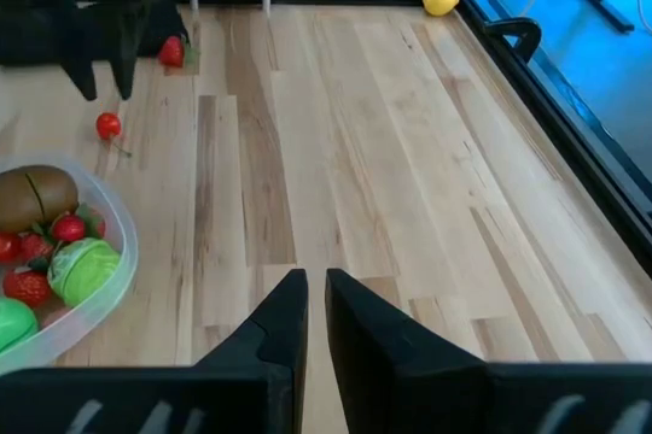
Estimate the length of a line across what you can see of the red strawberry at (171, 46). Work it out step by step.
Physical span ≈ 3.5 cm
Endpoints: (171, 36), (171, 66)
Span in pixels = 66 − 36 = 30 px
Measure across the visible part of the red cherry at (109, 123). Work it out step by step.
Physical span ≈ 3.1 cm
Endpoints: (109, 112), (109, 142)
Span in pixels = 142 − 112 = 30 px
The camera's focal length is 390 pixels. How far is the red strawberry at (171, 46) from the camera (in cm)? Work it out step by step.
Depth = focal length × physical span / span in pixels = 390 × 3.5 / 30 = 45.5 cm
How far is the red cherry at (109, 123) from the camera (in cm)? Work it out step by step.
Depth = focal length × physical span / span in pixels = 390 × 3.1 / 30 = 40.3 cm
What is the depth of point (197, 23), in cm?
55.7
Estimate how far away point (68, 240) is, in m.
0.283
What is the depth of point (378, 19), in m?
0.599
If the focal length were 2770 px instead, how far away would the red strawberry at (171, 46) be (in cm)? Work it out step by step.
Depth = focal length × physical span / span in pixels = 2770 × 3.5 / 30 = 323.2 cm
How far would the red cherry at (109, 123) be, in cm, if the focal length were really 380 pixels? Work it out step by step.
Depth = focal length × physical span / span in pixels = 380 × 3.1 / 30 = 39.3 cm
